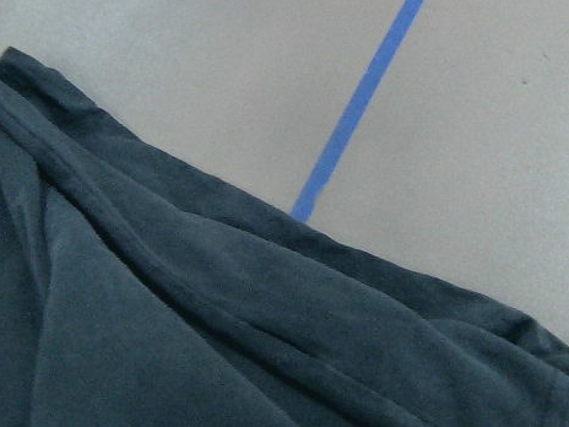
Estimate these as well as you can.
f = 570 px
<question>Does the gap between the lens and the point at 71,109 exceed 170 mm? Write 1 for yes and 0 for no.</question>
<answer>1</answer>
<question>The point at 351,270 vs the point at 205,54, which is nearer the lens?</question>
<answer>the point at 351,270</answer>
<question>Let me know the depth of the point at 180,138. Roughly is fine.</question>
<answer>approx. 306 mm</answer>
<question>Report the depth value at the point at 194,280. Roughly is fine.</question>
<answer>approx. 240 mm</answer>
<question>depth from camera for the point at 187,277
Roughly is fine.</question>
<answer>approx. 241 mm</answer>
